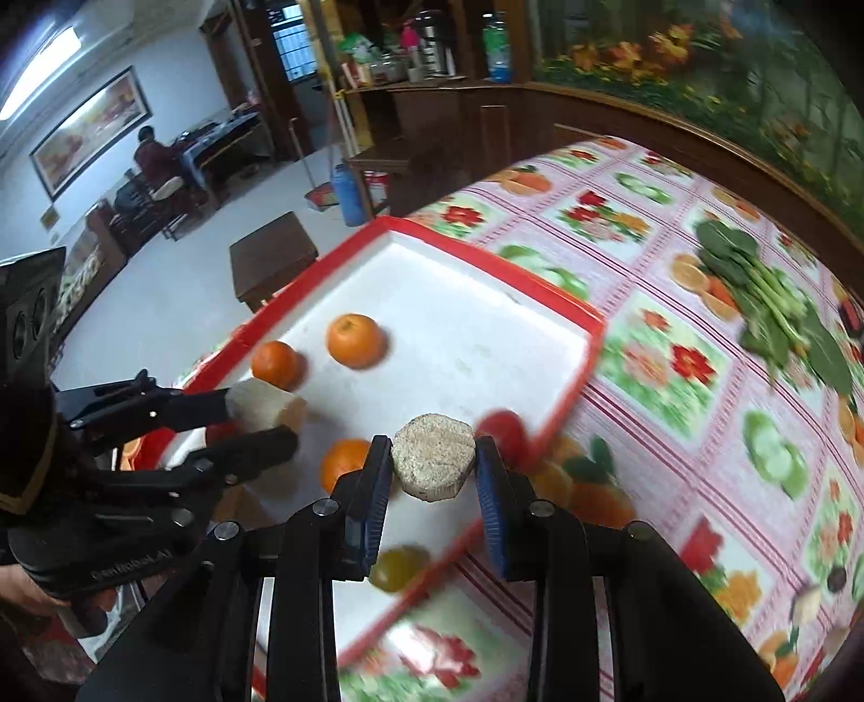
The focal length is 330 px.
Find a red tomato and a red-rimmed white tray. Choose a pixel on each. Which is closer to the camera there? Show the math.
Red tomato: at (502, 425), depth ~ 15.8 cm
Red-rimmed white tray: at (481, 335), depth ~ 22.1 cm
Depths: 15.8 < 22.1
Answer: red tomato
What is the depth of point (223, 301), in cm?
161.7
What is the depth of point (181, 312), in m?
1.68
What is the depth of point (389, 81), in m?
1.14
